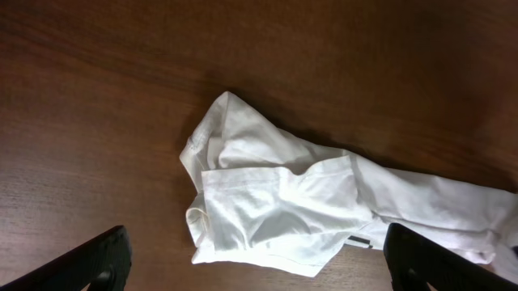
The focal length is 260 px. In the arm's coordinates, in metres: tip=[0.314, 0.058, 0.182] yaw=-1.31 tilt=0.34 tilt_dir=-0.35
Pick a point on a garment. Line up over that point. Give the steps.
Garment: pixel (275, 211)
Where the gripper would land: (225, 152)
Offset right in the picture ≈ 0.053 m
Offset up in the picture ≈ -0.068 m
Picture right, in the arm's axes = (cos(yaw), sin(yaw)) = (cos(-1.31), sin(-1.31)) = (0.258, -0.966)
Picture up, in the arm's axes = (-sin(yaw), cos(yaw)) = (0.966, 0.258)
Move = offset right × picture right + offset up × picture up = 0.053 × (0.258, -0.966) + (-0.068) × (0.966, 0.258) = (-0.052, -0.069) m
Target = tip + move = (0.314, 0.058) + (-0.052, -0.069) = (0.262, -0.011) m
Distance to move = √((-0.052)² + (-0.069)²) = 0.086 m
Lined up already (within 0.02 m)? 0.086 ≥ 0.02, so no
